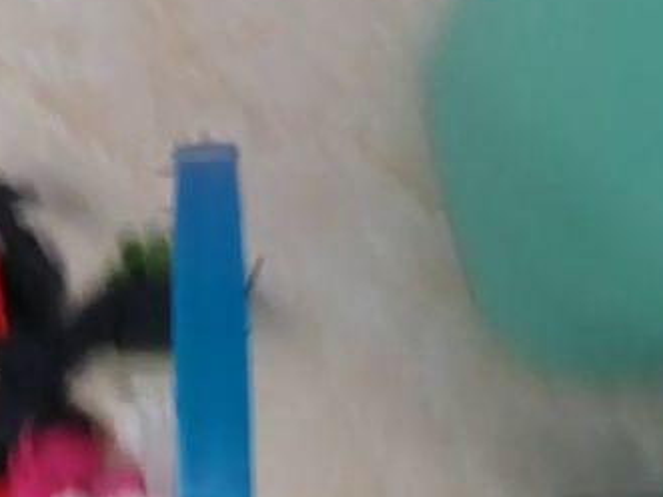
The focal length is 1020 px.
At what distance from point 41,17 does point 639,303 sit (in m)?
0.268

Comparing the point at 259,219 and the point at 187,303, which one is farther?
the point at 259,219

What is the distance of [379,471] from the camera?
1.249 ft

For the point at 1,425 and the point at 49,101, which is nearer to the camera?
the point at 1,425

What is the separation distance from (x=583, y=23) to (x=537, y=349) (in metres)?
0.143

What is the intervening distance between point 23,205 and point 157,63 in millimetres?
87

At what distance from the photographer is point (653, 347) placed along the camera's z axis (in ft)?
1.144

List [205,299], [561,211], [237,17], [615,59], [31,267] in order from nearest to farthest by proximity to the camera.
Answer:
[205,299], [615,59], [561,211], [31,267], [237,17]

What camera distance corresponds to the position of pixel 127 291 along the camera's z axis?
36.1 centimetres

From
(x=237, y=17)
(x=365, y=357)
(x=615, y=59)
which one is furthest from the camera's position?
(x=237, y=17)

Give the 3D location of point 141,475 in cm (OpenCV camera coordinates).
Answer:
(-6.4, 7.8, 34.0)

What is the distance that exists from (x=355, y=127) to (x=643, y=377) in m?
0.161

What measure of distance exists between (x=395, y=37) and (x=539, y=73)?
14.8cm

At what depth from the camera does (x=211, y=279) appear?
0.134m

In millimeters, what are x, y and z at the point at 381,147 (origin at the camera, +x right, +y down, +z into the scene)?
(21, -43, 434)

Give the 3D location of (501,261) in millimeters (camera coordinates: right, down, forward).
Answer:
(63, 5, 377)

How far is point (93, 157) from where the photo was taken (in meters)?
0.399

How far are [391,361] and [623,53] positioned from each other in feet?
0.549

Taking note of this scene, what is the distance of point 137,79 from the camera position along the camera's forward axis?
16.44 inches

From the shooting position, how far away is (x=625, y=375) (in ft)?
1.274

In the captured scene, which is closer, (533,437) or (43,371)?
(43,371)

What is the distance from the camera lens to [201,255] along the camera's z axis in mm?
133

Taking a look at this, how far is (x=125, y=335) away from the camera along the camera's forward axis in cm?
36.2
